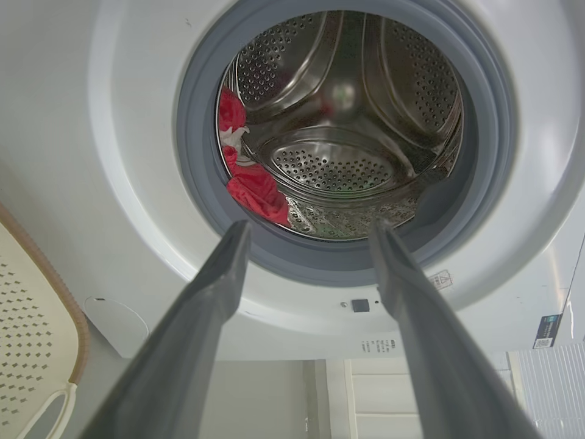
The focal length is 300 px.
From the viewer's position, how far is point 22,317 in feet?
1.264

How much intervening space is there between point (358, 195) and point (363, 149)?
0.127m

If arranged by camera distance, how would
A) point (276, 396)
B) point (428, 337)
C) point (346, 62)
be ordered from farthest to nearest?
point (276, 396), point (346, 62), point (428, 337)

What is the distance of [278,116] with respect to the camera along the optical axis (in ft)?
2.239

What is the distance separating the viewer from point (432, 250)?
0.347m

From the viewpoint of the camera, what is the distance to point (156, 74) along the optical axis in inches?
11.80

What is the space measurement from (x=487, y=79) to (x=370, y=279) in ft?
0.840

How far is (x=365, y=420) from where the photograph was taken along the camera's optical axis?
184.8 cm

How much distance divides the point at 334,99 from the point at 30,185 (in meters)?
0.534

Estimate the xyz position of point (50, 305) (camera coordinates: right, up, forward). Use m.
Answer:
(-0.290, -0.103, 0.375)

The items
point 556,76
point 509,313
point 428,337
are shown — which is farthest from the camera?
point 509,313

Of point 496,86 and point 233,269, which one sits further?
point 496,86

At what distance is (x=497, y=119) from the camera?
260 millimetres

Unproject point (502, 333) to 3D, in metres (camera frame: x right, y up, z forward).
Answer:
(0.274, -0.150, 0.373)

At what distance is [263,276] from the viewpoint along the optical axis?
41.9 cm

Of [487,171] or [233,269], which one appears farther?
[487,171]

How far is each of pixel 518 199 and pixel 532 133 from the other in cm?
7.0

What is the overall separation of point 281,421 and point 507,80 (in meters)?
1.424

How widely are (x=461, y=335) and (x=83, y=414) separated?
2.070ft

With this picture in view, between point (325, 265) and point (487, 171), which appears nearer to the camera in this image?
point (487, 171)

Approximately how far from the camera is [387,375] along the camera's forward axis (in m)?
1.879

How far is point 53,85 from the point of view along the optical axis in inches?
11.93

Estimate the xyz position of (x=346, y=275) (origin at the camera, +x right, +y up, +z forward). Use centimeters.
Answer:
(7.0, -7.3, 39.1)
